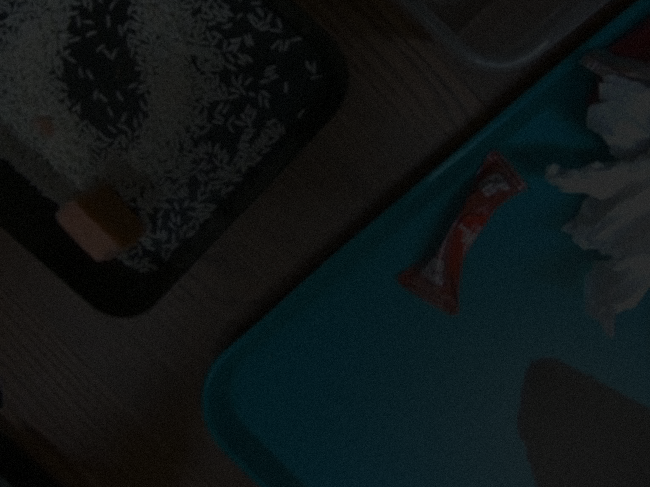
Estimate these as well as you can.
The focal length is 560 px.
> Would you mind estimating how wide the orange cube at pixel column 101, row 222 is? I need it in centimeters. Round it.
About 4 centimeters.
